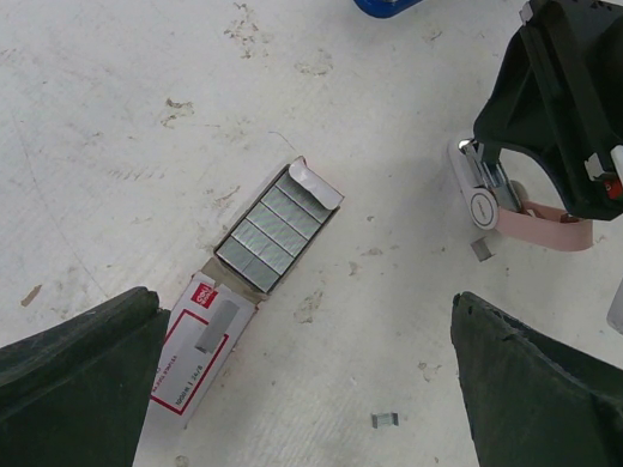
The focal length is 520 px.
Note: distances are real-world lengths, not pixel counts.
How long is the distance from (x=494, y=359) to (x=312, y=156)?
0.218 metres

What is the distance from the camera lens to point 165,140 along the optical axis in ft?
0.954

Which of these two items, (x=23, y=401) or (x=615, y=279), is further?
(x=615, y=279)

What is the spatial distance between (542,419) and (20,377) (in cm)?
8.5

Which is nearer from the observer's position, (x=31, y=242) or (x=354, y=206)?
(x=31, y=242)

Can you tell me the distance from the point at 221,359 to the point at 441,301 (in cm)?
13.6

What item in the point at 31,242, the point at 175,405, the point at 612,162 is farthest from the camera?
the point at 31,242

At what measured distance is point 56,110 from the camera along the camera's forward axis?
0.279m

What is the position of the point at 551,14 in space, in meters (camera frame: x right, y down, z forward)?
(0.102, -0.093, 0.217)

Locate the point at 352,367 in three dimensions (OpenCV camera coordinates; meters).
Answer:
(0.023, 0.074, 0.286)

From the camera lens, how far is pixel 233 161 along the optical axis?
298mm

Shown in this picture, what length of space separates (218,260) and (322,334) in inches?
2.76

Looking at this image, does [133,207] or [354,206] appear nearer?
[133,207]

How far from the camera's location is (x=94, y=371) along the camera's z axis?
0.105 m

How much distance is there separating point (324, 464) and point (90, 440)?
0.192 meters

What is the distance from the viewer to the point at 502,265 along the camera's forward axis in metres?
0.326

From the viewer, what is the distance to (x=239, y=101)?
0.307 meters

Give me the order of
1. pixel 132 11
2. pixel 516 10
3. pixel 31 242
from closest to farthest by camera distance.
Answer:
pixel 31 242
pixel 132 11
pixel 516 10

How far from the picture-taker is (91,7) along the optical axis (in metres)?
0.298

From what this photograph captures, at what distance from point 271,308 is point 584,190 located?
0.163 m

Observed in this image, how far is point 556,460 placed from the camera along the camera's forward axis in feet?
0.259

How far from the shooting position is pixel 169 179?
28.6 centimetres

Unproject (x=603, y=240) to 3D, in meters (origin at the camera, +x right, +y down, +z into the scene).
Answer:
(0.201, 0.005, 0.351)
